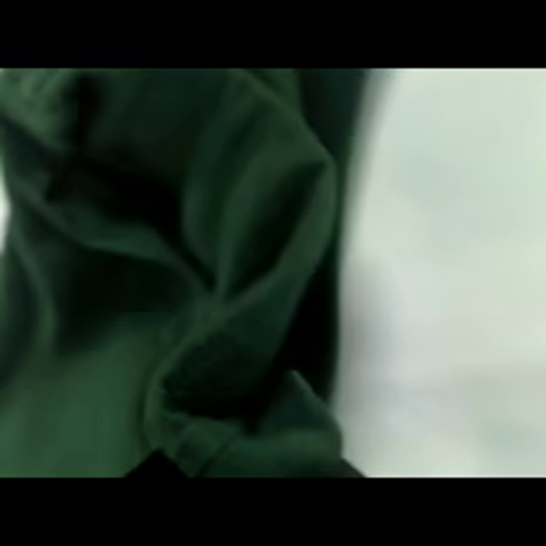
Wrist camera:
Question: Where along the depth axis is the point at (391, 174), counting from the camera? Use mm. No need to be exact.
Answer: 167 millimetres

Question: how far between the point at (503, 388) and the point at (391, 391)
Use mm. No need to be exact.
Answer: 32 millimetres

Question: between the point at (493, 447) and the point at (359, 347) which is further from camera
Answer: the point at (359, 347)

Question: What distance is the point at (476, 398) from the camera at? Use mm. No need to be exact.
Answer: 155 millimetres

